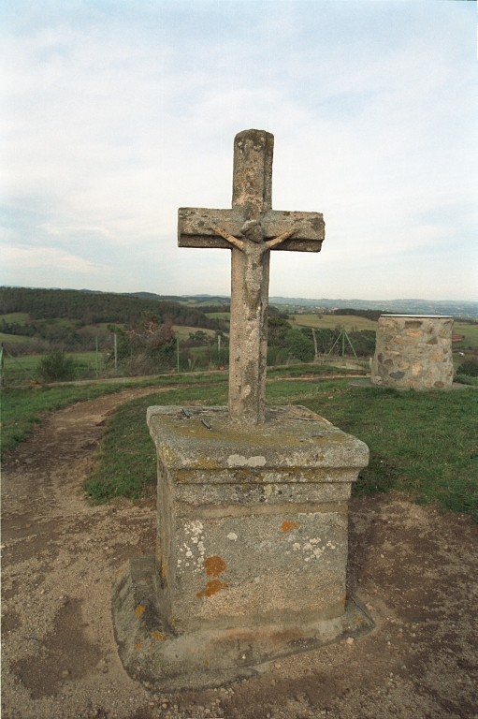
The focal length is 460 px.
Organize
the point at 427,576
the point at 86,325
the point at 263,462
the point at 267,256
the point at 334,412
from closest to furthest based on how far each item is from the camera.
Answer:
the point at 263,462 < the point at 267,256 < the point at 427,576 < the point at 334,412 < the point at 86,325

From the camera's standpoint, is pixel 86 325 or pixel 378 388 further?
pixel 86 325

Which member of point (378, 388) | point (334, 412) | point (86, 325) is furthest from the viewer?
point (86, 325)

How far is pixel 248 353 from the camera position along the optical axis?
2.90 m

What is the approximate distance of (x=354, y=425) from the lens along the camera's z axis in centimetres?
719

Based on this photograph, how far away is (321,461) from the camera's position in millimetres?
2557

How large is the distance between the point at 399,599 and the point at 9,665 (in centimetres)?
252

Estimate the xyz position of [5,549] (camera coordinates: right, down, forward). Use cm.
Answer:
(-209, 169, 412)

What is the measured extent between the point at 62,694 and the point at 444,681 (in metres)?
2.04

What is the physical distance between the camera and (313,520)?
8.79 ft

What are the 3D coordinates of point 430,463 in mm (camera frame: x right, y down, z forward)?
(2302, 1252, 5547)

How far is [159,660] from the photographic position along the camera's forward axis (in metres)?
2.48

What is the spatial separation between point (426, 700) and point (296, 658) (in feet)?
2.21

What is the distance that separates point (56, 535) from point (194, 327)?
22761 mm

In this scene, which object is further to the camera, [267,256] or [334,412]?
[334,412]

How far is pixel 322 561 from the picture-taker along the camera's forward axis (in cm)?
273

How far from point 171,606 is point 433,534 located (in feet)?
8.74

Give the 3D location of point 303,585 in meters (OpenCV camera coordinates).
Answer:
(0.38, 1.33, 2.73)

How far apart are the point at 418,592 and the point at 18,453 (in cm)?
619

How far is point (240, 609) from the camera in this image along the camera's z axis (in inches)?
105

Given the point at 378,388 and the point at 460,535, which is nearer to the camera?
the point at 460,535

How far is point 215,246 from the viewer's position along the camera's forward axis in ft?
9.57

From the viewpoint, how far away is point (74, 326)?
29859 mm
